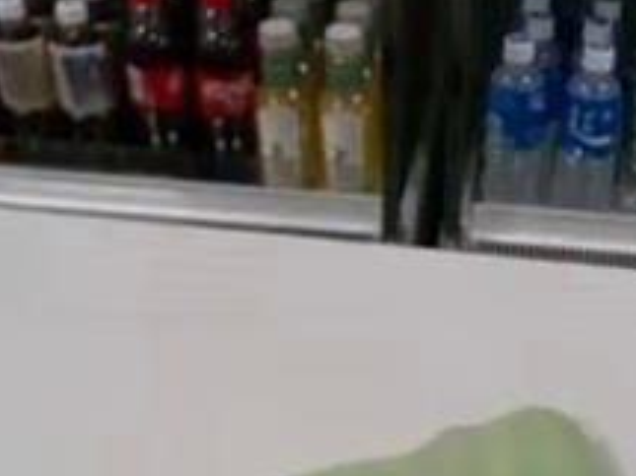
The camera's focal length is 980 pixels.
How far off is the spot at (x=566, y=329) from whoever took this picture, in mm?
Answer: 278 mm
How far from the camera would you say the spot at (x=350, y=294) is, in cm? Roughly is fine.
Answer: 30 cm
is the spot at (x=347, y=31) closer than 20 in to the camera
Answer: No
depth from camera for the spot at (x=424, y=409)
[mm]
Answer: 255 mm
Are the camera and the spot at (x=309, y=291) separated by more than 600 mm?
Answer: No
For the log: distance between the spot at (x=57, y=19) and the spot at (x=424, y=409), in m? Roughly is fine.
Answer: 0.96 m
